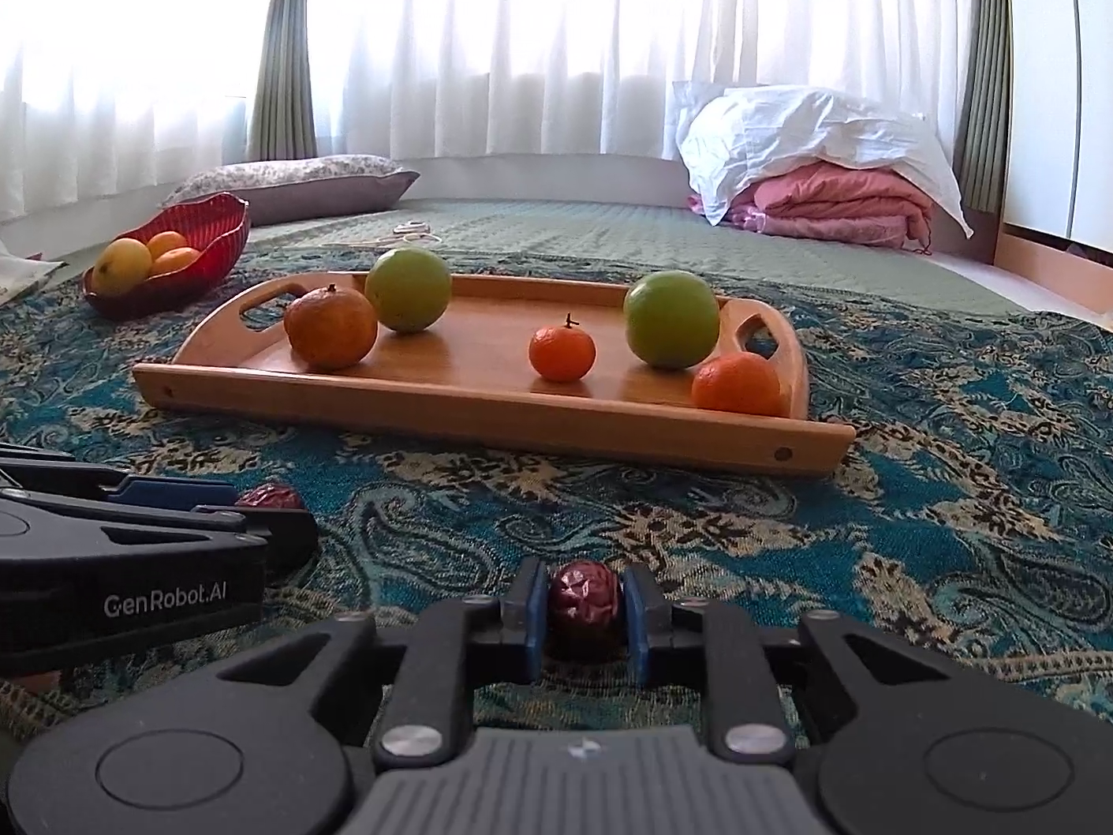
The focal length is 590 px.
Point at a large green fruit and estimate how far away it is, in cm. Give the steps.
Position in the image: (670, 309)
Endpoints: (672, 270), (672, 368)
Apparent span = 368 − 270 = 98 px
Physical span ≈ 5.7 cm
Depth = focal length × physical span ÷ apparent span = 590 × 5.7 ÷ 98 = 34.3 cm
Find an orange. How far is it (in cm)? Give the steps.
Position in the image: (740, 380)
Endpoints: (693, 378), (780, 385)
Apparent span = √((780 − 693)² + (385 − 378)²) = 87 px
Physical span ≈ 4.0 cm
Depth = focal length × physical span ÷ apparent span = 590 × 4.0 ÷ 87 = 27.1 cm
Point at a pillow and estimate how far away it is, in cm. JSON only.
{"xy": [337, 185], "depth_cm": 129.1}
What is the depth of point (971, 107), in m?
1.327
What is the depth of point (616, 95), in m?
1.544
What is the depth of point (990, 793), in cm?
4.0
